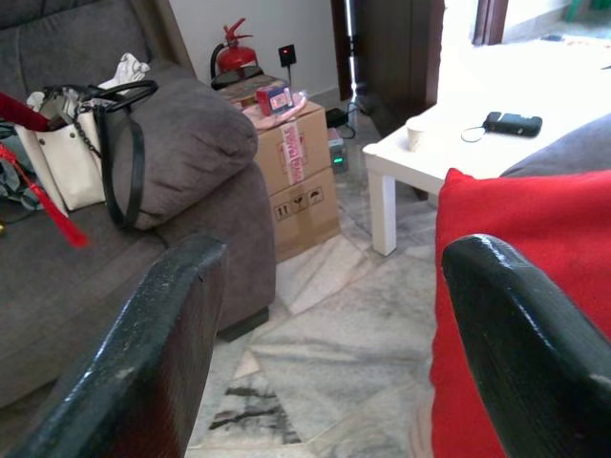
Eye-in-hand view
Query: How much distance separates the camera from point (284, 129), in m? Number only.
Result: 0.917
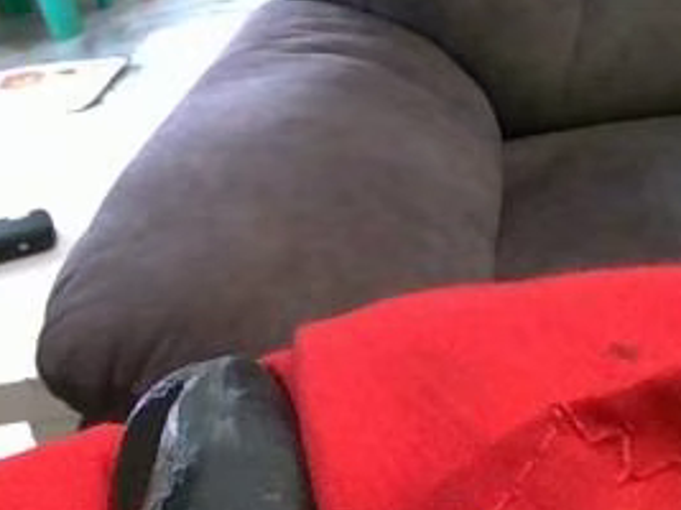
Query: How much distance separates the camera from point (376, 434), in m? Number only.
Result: 0.071
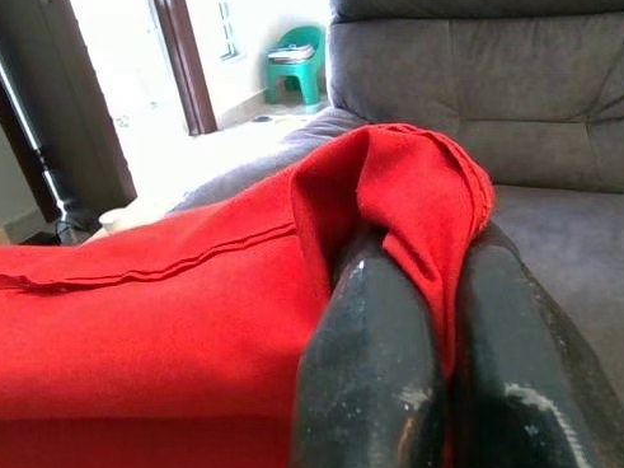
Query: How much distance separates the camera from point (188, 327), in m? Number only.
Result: 0.095
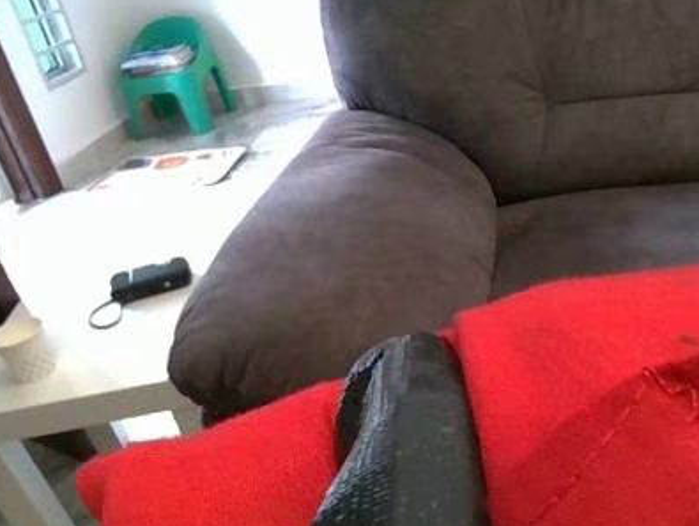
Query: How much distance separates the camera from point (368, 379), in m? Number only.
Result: 0.088
